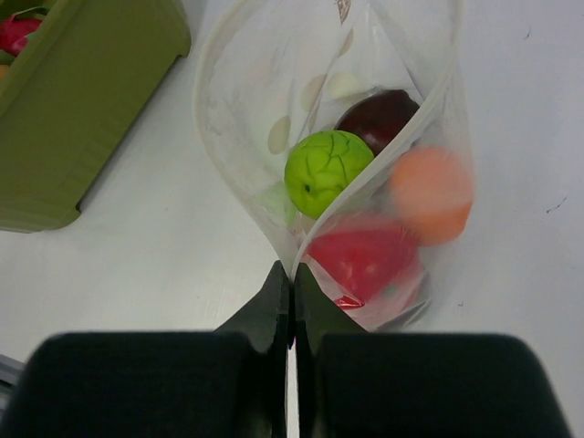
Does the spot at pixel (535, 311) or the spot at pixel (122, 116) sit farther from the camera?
spot at pixel (122, 116)
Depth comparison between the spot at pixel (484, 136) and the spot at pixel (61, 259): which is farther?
spot at pixel (61, 259)
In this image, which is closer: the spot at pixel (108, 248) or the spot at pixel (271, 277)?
spot at pixel (271, 277)
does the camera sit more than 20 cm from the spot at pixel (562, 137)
yes
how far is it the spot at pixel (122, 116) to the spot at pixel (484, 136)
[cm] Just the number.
39.8
